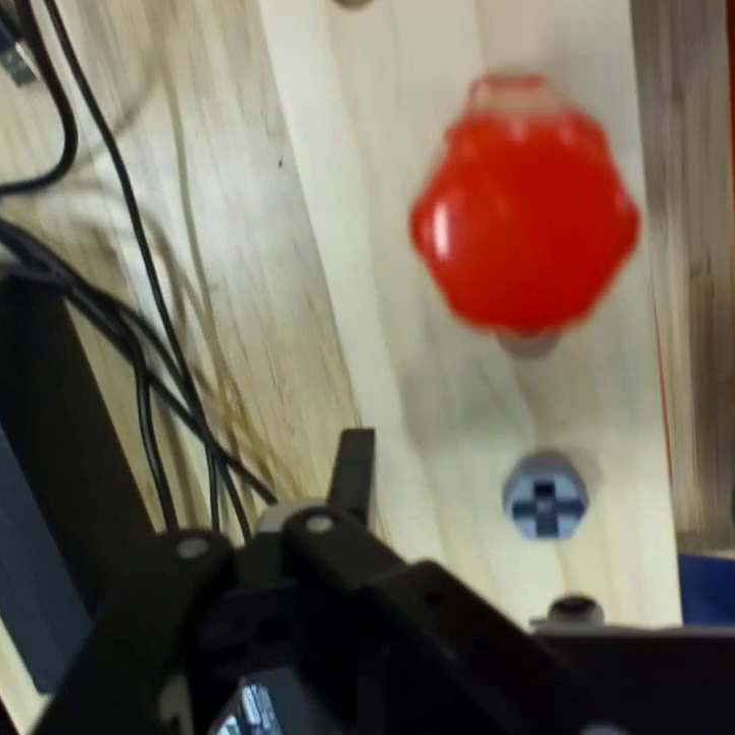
(1) What's the bolt's width?
Solution: About 1.9 centimeters
